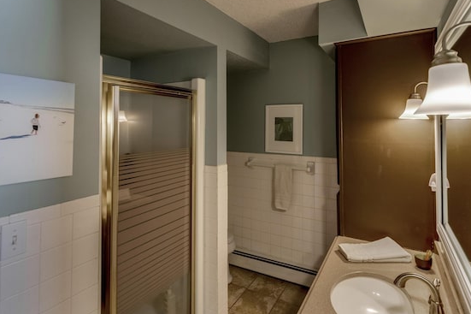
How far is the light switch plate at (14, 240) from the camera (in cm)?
96.1
